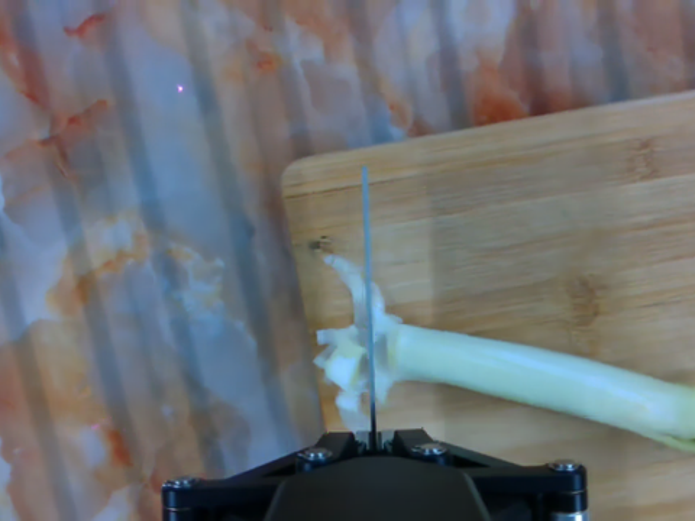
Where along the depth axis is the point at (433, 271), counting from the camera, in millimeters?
Around 317mm
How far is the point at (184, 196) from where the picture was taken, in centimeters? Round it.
Around 34cm
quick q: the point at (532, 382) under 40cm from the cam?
Yes
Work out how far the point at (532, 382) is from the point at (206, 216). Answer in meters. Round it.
Around 0.18m
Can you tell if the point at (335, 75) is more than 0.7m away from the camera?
No
